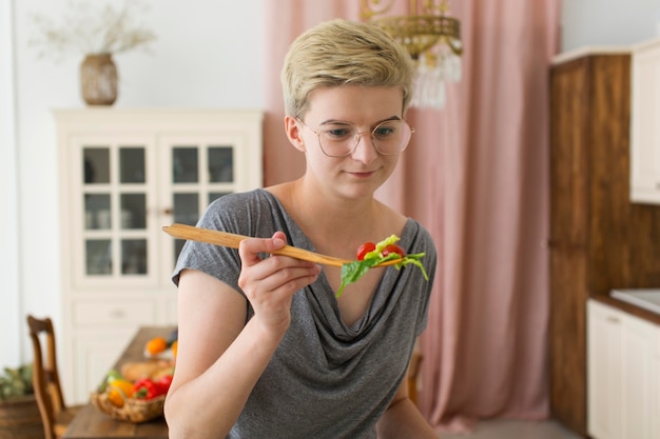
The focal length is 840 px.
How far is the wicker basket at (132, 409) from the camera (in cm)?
226.8
